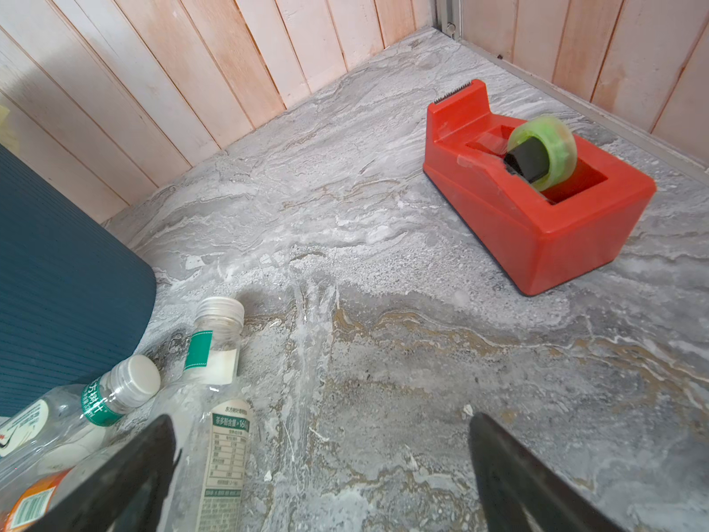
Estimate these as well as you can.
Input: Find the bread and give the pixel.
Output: No bread in this image.
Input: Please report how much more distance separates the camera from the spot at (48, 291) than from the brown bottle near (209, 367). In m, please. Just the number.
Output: Not found.
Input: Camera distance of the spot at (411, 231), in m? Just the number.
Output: 0.275
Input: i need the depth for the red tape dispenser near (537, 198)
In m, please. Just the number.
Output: 0.177
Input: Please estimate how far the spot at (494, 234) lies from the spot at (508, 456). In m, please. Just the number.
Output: 0.160
